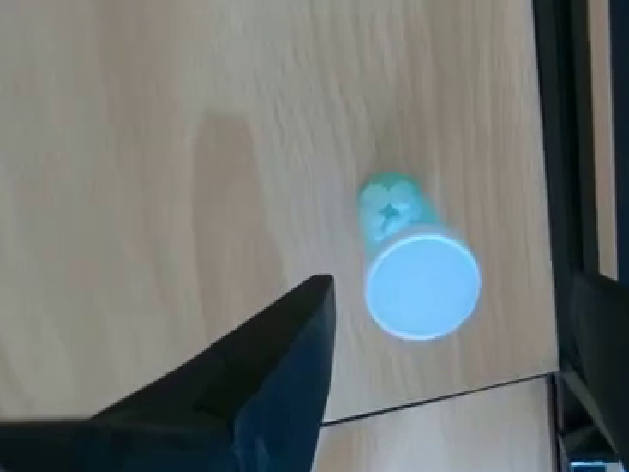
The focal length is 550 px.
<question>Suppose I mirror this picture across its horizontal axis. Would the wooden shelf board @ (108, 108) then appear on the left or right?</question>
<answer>left</answer>
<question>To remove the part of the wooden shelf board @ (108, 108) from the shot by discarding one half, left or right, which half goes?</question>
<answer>left</answer>
